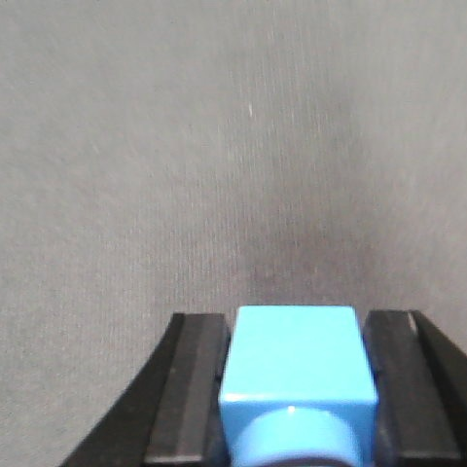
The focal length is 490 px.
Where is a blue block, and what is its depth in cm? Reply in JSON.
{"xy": [298, 396], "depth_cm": 8.5}
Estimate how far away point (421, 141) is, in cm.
27.7
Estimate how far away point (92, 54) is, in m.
0.302
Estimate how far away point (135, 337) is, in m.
0.254
